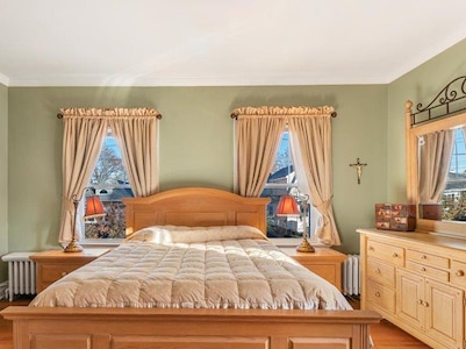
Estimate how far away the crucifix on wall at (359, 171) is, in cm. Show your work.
Opposite edges: (350, 163), (360, 184)
Real size ≈ 28.3 cm
Apparent size = √((360 - 350)² + (184 - 163)²) = 23 px
Focal length ≈ 320 px
Distance = focal length · real size / apparent size = 320 · 28.3 / 23 = 393.7 cm
